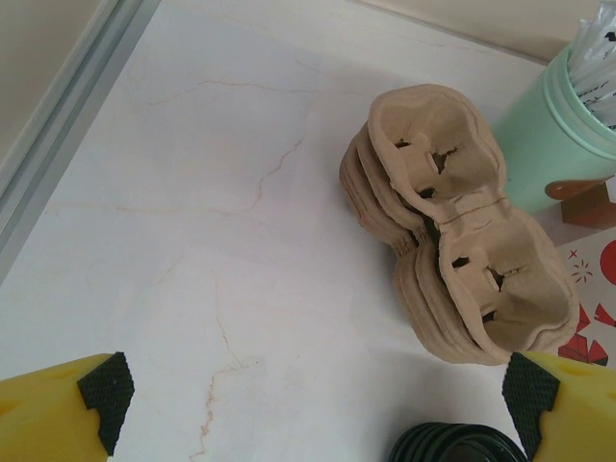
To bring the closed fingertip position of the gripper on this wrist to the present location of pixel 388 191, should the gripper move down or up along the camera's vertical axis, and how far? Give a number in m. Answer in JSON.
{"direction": "up", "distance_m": 0.064}

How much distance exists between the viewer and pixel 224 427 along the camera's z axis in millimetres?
303

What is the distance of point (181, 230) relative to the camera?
1.152 ft

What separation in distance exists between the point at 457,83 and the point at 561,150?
0.208 meters

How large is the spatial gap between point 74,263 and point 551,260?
1.270 ft

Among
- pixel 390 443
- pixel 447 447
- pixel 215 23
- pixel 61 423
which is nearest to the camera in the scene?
pixel 61 423

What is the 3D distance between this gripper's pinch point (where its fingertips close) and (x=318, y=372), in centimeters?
24.9

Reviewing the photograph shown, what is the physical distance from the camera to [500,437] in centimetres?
27.2

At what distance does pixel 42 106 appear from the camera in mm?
400

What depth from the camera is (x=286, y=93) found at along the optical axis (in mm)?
420

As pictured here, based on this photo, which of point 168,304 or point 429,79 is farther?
point 429,79

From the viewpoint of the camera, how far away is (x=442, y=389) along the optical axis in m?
0.337

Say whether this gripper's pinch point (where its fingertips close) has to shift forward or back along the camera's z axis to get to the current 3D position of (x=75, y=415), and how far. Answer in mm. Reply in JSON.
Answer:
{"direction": "back", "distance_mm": 18}

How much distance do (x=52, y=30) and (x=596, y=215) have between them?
1.999ft

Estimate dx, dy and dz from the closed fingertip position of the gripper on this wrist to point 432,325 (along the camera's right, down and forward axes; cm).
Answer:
(9.1, 3.6, 18.7)

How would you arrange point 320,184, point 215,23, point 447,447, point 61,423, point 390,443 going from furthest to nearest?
point 215,23 > point 320,184 > point 390,443 > point 447,447 > point 61,423

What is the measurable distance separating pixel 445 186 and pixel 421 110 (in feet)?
0.223

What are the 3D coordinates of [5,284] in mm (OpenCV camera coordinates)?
(-255, 45, 315)

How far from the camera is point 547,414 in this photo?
78 mm

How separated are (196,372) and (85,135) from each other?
0.834 feet

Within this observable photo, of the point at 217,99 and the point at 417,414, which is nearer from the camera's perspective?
the point at 417,414

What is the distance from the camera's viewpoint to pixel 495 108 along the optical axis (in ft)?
1.504

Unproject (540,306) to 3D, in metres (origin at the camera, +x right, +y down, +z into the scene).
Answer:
(0.175, 0.058, 0.284)

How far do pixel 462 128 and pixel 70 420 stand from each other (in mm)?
316

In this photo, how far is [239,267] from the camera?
0.348 meters

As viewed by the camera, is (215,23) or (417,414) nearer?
(417,414)

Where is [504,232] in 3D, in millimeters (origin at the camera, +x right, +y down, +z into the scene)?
(154, 2, 295)
